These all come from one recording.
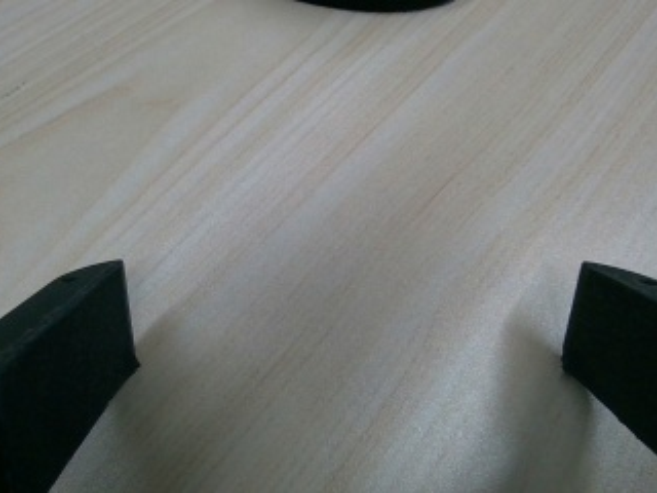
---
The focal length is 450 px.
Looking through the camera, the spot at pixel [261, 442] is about 0.089 m away.
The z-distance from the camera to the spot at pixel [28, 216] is 0.109 m.
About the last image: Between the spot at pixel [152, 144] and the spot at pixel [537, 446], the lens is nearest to the spot at pixel [537, 446].
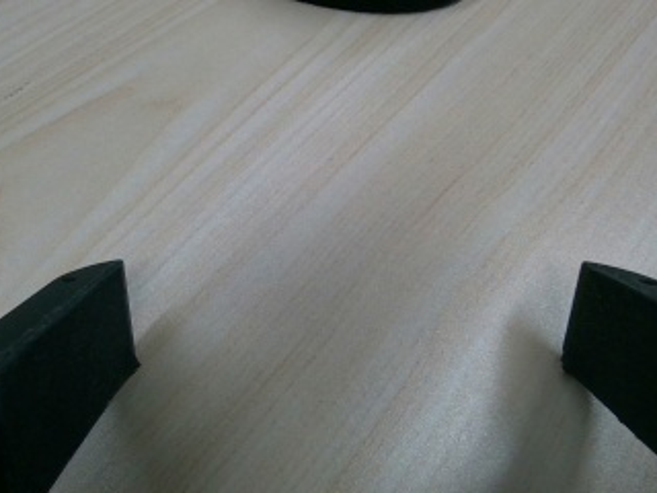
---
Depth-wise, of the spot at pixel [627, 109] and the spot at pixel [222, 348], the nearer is the spot at pixel [222, 348].
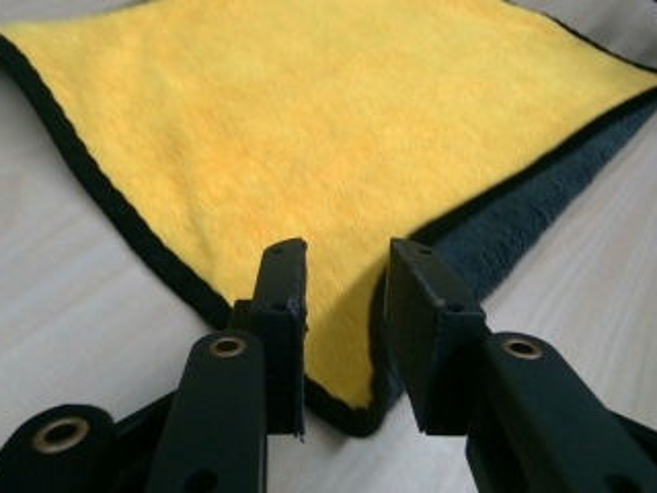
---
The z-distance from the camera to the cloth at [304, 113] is 0.238 m.
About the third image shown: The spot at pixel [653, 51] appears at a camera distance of 0.399 m.
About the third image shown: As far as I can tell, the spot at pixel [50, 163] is 0.180 m from the camera.
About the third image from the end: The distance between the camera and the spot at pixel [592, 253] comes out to 0.111 m.
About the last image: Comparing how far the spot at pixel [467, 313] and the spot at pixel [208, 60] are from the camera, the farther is the spot at pixel [208, 60].
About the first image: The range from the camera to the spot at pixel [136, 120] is 0.125 m.
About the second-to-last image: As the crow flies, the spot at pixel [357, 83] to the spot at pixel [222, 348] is 0.087 m.
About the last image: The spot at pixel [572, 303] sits 0.204 m from the camera.
